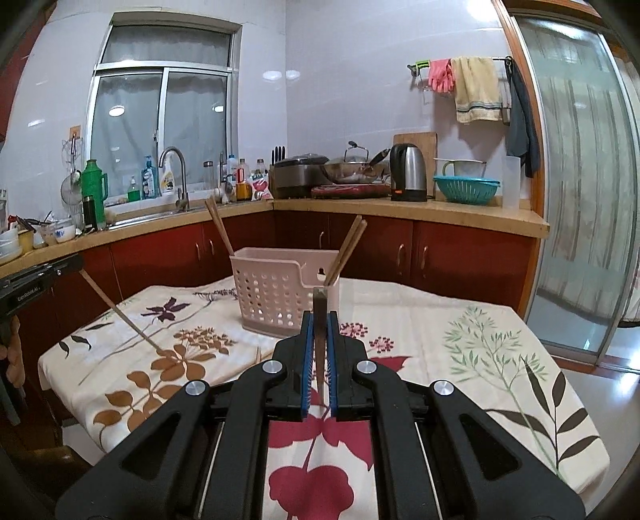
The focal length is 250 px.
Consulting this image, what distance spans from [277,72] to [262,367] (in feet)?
7.235

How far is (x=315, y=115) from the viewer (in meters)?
1.563

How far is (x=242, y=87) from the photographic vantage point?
1437mm

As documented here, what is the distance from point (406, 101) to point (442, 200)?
0.603 m

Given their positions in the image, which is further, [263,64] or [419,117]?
[263,64]

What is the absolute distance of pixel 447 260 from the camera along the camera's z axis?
2.177ft

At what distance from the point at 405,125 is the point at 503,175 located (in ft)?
2.079

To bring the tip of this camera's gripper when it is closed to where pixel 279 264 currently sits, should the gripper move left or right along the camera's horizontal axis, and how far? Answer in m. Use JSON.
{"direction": "left", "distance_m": 0.063}

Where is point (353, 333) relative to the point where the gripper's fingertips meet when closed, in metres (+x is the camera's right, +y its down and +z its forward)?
(0.058, 0.099, 0.298)

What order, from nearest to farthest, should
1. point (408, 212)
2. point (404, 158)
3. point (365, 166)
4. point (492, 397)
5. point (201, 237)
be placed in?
point (492, 397), point (408, 212), point (404, 158), point (201, 237), point (365, 166)

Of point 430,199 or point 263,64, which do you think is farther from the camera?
point 263,64

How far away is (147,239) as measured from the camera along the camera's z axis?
76.9 cm

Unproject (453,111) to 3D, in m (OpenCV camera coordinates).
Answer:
(0.669, -0.735, 0.942)

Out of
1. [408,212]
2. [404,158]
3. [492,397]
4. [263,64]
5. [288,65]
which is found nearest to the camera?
[492,397]

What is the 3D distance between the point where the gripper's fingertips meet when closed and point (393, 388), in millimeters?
70

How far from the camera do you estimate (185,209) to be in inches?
49.06

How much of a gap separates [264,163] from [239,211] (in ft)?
1.882

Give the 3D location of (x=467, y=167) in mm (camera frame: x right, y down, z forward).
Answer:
(606, -376, 839)

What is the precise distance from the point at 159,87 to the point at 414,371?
80.56 inches

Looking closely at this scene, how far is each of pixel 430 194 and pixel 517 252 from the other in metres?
0.663

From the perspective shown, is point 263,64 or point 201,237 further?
point 263,64

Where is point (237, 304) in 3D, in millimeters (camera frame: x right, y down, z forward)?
(-195, 108, 548)

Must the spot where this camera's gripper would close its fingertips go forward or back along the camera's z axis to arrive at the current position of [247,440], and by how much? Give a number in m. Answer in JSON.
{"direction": "back", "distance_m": 0.086}

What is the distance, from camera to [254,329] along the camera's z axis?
0.440 m

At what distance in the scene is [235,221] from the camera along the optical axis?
1.058 m

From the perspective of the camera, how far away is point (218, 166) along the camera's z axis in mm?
1471

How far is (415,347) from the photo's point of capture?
37.1 cm
